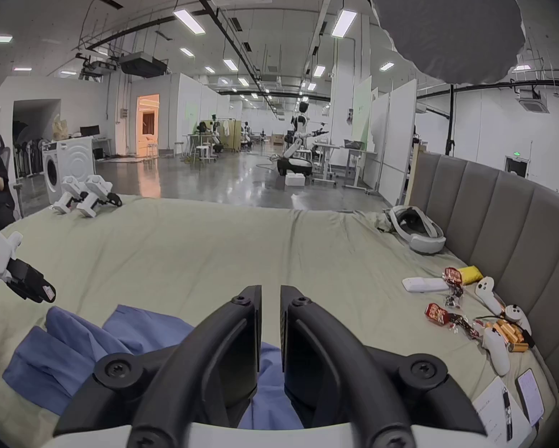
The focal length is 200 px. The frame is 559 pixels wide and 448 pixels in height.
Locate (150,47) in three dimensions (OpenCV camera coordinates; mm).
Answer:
(-4308, -5806, 4101)

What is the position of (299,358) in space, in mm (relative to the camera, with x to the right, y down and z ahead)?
(9, 58, 76)

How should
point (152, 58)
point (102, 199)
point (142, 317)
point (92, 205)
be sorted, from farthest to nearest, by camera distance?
point (152, 58), point (102, 199), point (92, 205), point (142, 317)

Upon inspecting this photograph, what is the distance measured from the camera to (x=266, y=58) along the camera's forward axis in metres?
5.929

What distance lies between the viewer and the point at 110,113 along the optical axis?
4778 millimetres

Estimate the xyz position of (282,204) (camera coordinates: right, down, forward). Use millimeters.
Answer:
(35, -241, 2597)

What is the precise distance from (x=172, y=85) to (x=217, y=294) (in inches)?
307.38

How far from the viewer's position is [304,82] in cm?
613.2

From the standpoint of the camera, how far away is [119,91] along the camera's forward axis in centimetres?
465.7

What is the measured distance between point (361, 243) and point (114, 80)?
869.0 cm

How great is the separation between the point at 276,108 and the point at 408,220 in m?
6.831

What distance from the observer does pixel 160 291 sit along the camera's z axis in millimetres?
387

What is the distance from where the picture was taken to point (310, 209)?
250.0cm

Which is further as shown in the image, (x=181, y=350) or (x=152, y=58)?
(x=152, y=58)

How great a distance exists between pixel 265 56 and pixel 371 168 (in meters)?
6.050

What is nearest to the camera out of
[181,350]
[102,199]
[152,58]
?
[181,350]

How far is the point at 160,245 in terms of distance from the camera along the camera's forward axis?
0.555 m

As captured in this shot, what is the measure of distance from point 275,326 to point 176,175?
4295 millimetres

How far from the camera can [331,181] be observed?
3.771 meters

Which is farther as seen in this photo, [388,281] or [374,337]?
[388,281]

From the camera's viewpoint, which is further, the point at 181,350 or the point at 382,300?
the point at 382,300

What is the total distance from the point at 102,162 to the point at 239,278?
7330 mm

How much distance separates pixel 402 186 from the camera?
234.7 centimetres
